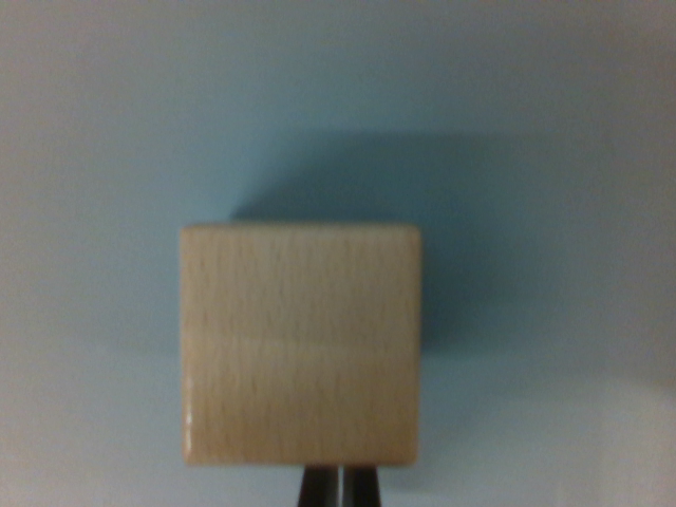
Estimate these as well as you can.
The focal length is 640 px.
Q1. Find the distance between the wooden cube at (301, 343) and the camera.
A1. Around 11.7cm

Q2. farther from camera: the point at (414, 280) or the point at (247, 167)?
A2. The point at (247, 167)

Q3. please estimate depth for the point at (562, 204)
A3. Around 16.0cm

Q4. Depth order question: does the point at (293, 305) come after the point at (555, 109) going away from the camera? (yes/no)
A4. No

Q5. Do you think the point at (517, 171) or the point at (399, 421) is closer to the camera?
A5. The point at (399, 421)

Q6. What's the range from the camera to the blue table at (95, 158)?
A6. Around 15.9cm

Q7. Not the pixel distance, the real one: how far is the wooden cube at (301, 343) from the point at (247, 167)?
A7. Around 5.9cm

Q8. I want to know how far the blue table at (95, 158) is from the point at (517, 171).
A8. Around 10.3cm

